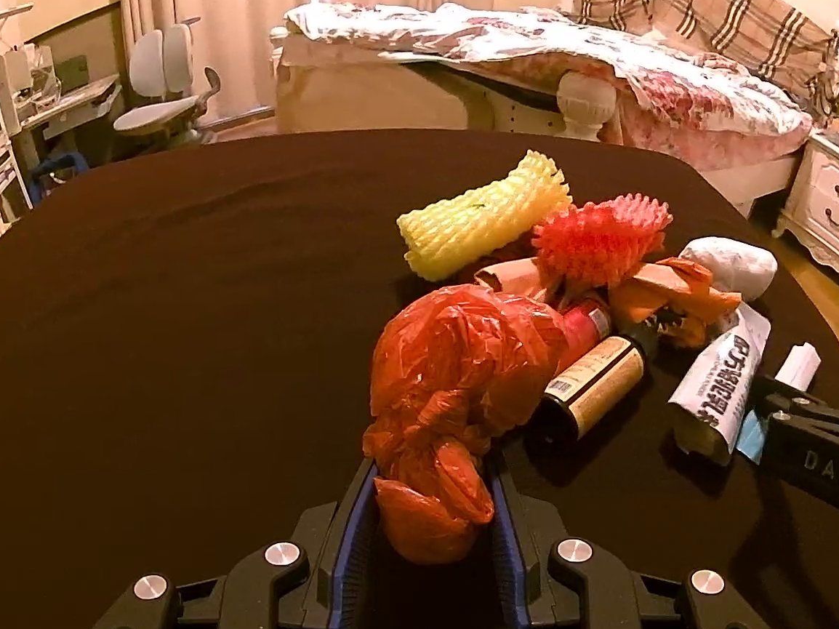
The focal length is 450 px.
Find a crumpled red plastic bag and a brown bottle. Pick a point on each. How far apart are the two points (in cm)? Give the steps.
Crumpled red plastic bag: pixel (462, 372), depth ≈ 10.0 cm
Brown bottle: pixel (596, 390), depth ≈ 15.2 cm
Gap across the image ≈ 5.4 cm
Depth gap = 15.2 − 10.0 = 5.2 cm
Straight-line distance = √(gap across the image² + depth gap²) = √(5.4² + 5.2²) = 7.5 cm
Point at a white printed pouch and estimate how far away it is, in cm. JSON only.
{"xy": [720, 390], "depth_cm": 14.8}
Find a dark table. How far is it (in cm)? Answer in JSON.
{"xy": [134, 321], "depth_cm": 20.9}
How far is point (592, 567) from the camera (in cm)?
7.1
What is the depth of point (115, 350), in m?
0.193
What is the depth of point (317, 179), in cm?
32.5
